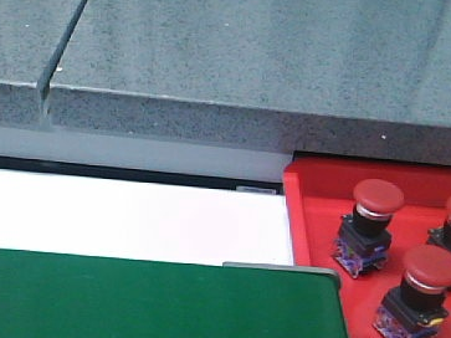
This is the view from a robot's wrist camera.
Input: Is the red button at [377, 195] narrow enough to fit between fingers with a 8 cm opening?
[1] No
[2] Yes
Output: 2
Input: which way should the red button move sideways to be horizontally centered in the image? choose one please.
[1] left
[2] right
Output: 1
